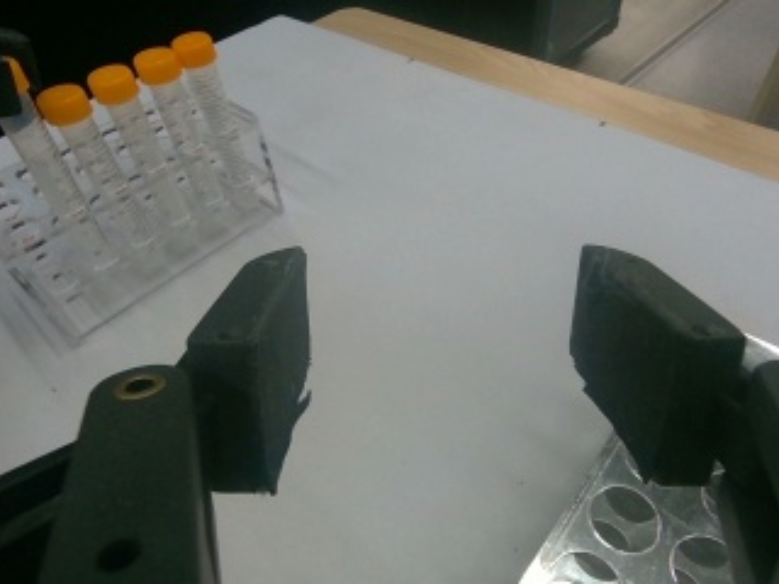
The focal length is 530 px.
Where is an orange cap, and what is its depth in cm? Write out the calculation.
Position in the image: (113, 79)
Opposite edges: (92, 91), (132, 78)
Size in the image = √((132 - 92)² + (91 - 78)²) = 42 px
Physical size ≈ 1.9 cm
Depth = focal length × physical size / size in the image = 530 × 1.9 / 42 = 24.0 cm
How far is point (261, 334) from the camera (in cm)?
7.4
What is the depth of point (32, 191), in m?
0.285
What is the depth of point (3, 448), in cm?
25.8
